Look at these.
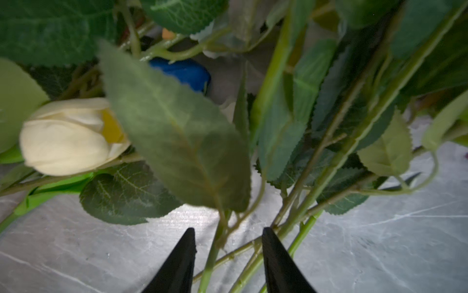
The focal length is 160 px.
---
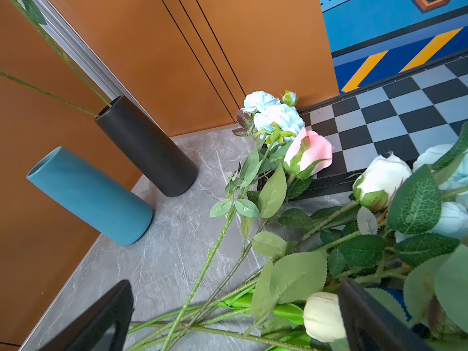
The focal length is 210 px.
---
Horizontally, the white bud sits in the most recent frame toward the right.
